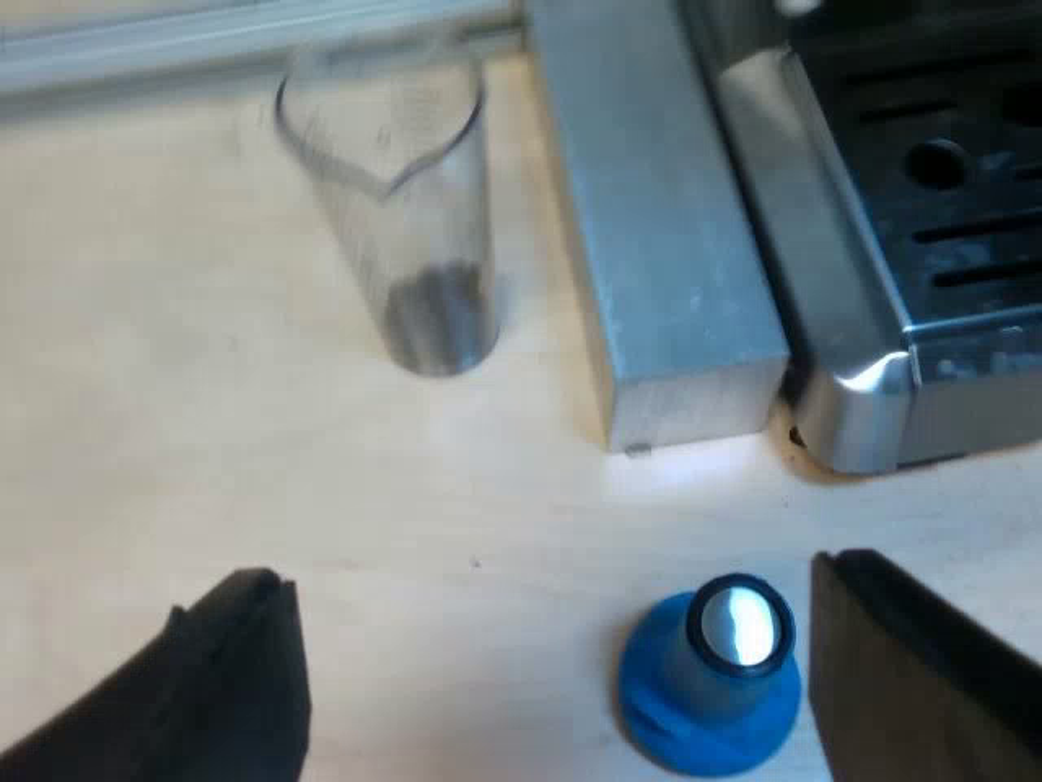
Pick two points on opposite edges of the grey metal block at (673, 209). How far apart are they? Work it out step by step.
Actual span ~ 5.1 cm
Edges: (574, 229), (739, 197)
Apparent span = sqrt((739 - 574)**2 + (229 - 197)**2) = 168 px
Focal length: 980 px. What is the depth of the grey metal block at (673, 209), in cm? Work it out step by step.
Depth = focal length * actual span / apparent span = 980 * 5.1 / 168 = 29.8 cm
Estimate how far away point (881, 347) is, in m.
0.268
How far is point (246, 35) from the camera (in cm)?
37.2
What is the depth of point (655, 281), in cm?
28.7
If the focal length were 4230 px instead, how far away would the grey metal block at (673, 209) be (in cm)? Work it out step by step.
Depth = focal length * actual span / apparent span = 4230 * 5.1 / 168 = 128.4 cm
